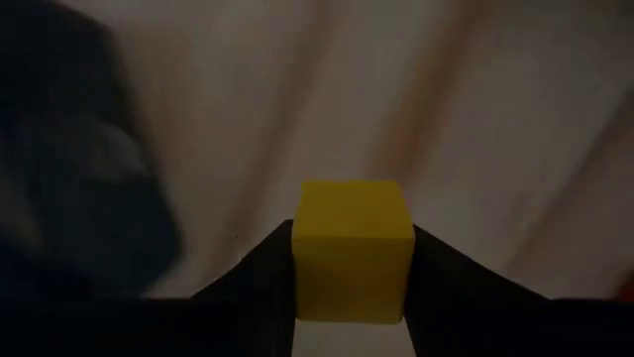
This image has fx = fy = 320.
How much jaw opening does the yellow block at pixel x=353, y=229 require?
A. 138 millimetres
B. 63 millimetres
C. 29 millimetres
C.
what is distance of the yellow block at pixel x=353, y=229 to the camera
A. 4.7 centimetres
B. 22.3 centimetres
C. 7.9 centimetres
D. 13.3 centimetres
C.
